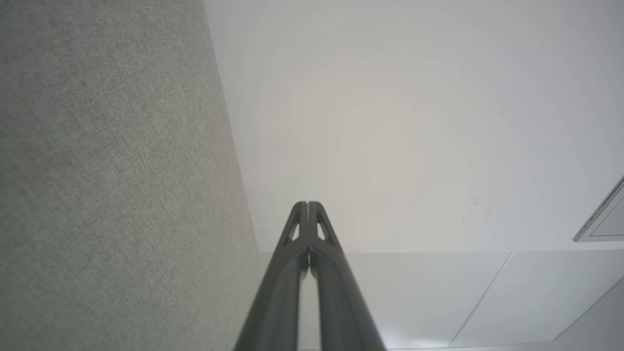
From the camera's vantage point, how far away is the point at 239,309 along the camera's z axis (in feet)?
1.164

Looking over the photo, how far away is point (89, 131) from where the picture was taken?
0.138 meters

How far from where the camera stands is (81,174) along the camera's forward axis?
0.133 m

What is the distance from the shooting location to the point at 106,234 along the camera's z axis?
0.478ft

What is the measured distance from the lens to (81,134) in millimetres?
133

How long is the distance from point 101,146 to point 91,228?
0.162 feet

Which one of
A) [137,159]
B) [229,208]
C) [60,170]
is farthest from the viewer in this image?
[229,208]

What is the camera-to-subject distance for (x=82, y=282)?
13.0 centimetres

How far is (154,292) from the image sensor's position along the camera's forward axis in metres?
0.182

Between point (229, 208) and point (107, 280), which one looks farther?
point (229, 208)

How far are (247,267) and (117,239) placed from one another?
26.7 centimetres

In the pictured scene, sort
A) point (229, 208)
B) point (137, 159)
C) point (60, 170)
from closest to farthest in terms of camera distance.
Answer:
point (60, 170) → point (137, 159) → point (229, 208)

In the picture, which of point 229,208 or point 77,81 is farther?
point 229,208

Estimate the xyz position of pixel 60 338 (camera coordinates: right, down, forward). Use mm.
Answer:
(-133, 90, 117)

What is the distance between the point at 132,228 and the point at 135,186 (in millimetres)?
29

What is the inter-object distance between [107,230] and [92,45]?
4.54 inches

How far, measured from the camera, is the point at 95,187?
0.140m

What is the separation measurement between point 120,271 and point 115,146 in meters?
0.083

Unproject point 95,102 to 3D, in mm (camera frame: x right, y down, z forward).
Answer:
(-132, -41, 142)

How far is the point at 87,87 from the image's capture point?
13.8cm

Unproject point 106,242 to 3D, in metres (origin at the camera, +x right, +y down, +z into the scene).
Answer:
(-0.128, 0.046, 0.146)

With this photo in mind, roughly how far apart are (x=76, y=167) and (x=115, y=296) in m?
0.086
